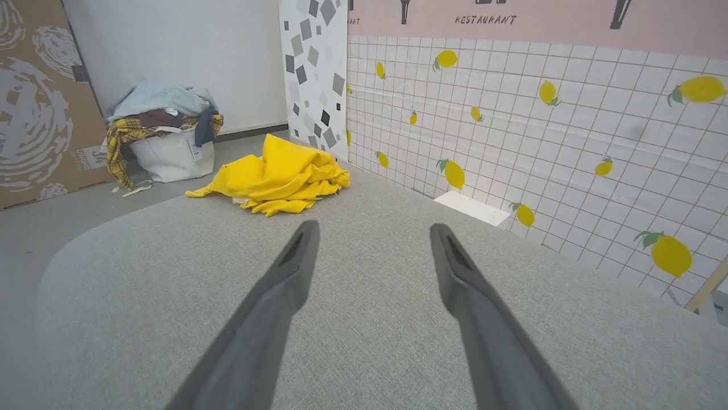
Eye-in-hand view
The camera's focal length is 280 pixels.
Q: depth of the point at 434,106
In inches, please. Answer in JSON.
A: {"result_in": 37.5}
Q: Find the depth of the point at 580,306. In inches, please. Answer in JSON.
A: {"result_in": 11.2}
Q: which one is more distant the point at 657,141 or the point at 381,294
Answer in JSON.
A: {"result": "point at 657,141"}
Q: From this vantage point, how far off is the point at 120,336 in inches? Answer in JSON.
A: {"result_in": 10.0}
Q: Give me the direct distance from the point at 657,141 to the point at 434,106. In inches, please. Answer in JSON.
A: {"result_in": 22.6}
